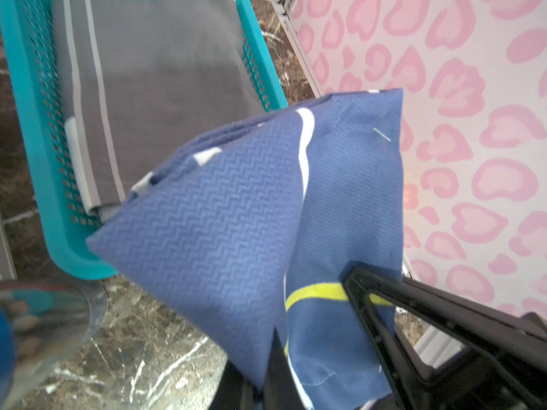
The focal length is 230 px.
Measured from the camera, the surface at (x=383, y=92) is 0.130 m away.
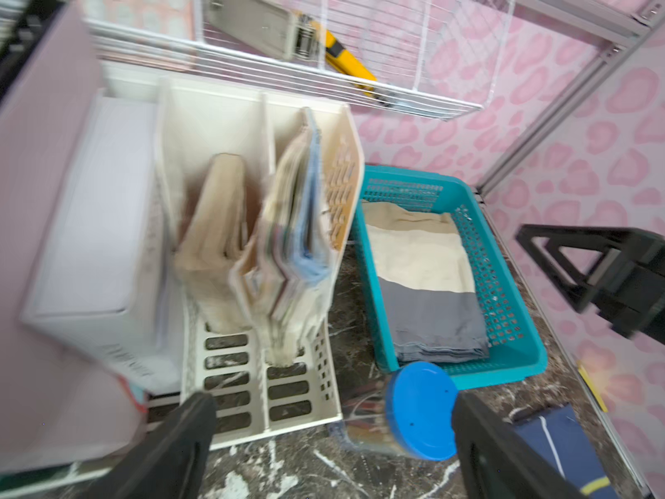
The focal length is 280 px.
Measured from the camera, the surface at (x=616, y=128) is 0.532 m away.
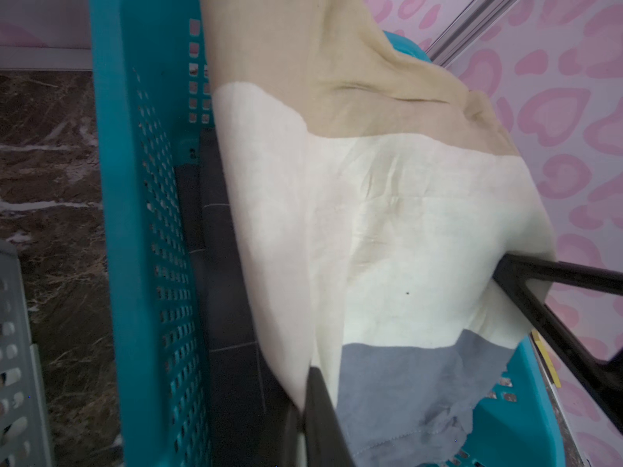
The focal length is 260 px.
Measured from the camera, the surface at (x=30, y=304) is 0.159 m away.
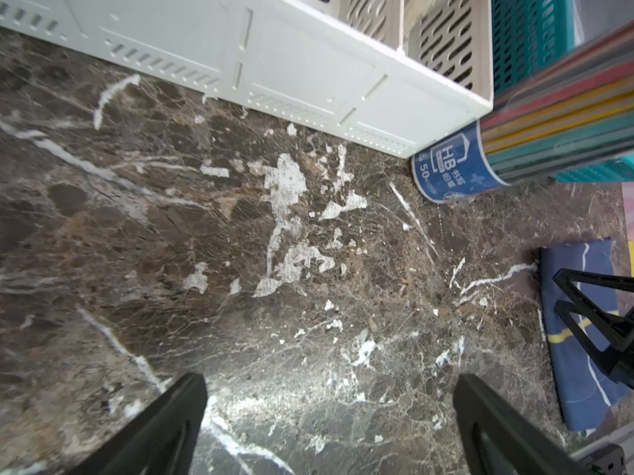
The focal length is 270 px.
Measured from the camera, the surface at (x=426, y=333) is 0.248 m away.
